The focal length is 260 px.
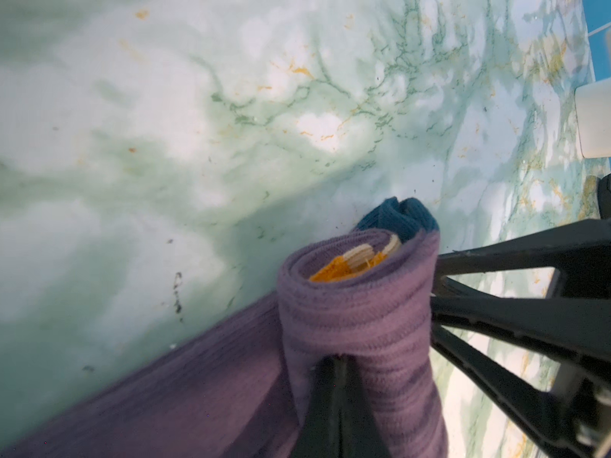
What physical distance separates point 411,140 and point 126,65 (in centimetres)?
12.5

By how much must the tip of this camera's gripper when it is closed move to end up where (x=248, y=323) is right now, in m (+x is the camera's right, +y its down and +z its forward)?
(-0.031, -0.013, 0.001)

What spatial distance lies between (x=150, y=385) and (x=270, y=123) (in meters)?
0.09

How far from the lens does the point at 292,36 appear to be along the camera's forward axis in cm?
10.3

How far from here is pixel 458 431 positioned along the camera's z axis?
16.0 cm

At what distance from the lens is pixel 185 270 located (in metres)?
0.09

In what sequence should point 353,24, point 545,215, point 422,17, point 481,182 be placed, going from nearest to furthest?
point 353,24, point 422,17, point 481,182, point 545,215

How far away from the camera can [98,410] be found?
8.1cm

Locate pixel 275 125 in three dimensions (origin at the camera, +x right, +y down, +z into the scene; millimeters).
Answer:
(-11, -38, 101)

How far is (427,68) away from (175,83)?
135 millimetres

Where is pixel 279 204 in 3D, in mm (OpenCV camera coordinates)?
(-9, -9, 103)

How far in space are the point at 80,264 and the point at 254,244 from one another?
47 mm

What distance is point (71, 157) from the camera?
76mm

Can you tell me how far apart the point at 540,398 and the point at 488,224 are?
113 millimetres

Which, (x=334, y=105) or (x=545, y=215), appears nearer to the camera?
(x=334, y=105)

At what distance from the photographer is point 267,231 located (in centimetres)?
10.1

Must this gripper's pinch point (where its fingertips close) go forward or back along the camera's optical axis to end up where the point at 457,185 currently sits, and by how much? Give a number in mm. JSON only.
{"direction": "forward", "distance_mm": 60}

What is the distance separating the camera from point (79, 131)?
0.08 metres

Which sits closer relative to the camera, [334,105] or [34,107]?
[34,107]

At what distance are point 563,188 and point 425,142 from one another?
236 millimetres

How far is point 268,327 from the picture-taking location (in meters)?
0.10

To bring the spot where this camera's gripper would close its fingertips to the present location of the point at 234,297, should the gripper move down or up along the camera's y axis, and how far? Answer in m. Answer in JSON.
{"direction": "up", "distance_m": 0.022}

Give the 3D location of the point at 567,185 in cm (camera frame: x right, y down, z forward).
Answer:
(29.5, -4.5, 25.3)

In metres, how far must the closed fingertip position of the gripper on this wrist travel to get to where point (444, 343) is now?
0.05

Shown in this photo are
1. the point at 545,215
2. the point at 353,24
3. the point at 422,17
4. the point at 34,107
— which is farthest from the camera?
the point at 545,215

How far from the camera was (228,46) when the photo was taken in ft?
0.30

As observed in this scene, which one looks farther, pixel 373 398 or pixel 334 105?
pixel 334 105
